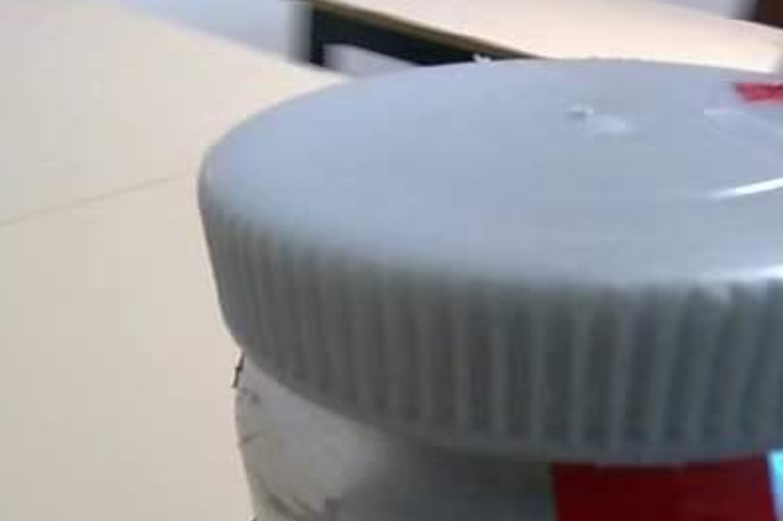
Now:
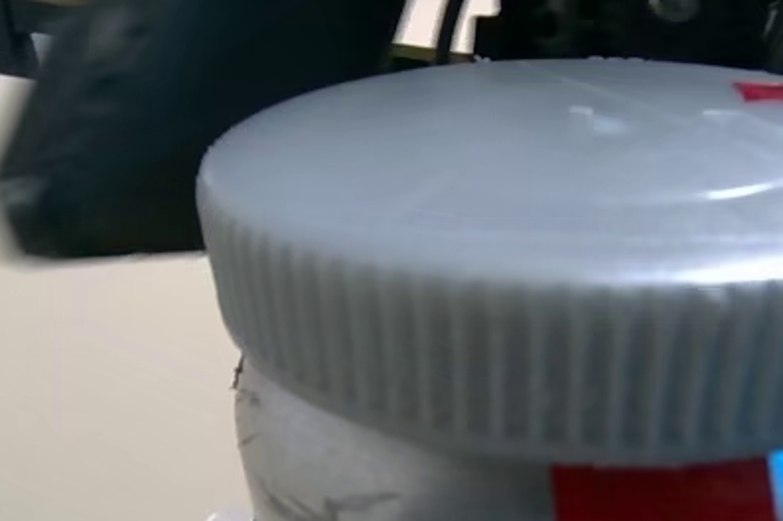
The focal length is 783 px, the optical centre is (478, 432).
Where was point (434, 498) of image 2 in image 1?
moved
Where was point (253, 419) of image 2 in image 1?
on the gripper
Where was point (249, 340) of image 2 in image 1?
on the gripper
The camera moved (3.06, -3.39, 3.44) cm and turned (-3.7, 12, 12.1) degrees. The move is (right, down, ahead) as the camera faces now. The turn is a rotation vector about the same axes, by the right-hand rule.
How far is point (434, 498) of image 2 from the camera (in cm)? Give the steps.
Match in image 1: it moved, so can't triangulate
Depth by eye ~ 5.8 cm
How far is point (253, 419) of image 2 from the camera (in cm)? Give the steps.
Match in image 1: it moves with the camera, so can't triangulate
Depth by eye ~ 6.5 cm
